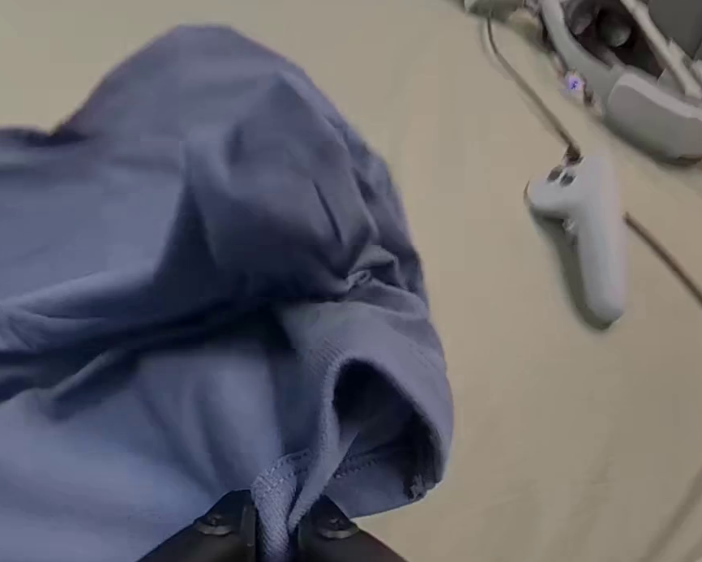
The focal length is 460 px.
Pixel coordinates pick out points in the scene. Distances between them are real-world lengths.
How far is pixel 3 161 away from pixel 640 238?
0.46 metres

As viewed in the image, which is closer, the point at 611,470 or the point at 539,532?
the point at 539,532

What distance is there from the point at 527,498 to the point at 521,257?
14.8 centimetres

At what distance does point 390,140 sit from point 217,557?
304mm

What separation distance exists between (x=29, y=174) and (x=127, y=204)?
0.08 metres

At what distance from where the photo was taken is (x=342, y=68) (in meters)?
0.38

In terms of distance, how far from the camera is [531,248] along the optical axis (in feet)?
0.95

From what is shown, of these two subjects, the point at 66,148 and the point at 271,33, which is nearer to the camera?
the point at 66,148

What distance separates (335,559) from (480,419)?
0.16m

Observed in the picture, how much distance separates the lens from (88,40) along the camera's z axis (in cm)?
37.9

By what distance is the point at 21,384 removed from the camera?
6.21 inches

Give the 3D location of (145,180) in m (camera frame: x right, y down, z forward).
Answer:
(-0.112, -0.057, 0.232)

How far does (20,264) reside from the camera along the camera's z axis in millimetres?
195

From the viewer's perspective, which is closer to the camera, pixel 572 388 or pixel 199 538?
pixel 199 538

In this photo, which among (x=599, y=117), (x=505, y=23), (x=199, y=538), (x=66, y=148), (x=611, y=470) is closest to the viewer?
(x=199, y=538)

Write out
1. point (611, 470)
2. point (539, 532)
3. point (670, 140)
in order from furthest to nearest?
1. point (670, 140)
2. point (611, 470)
3. point (539, 532)

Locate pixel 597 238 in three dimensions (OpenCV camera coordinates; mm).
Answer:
(158, -28, 270)

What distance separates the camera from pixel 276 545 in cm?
8.7

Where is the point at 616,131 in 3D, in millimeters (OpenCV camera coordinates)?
(271, -149, 405)

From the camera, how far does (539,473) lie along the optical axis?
20.6 cm

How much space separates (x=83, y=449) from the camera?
0.470ft

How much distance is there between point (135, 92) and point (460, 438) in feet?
0.89

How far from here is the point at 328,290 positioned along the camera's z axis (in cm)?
12.9
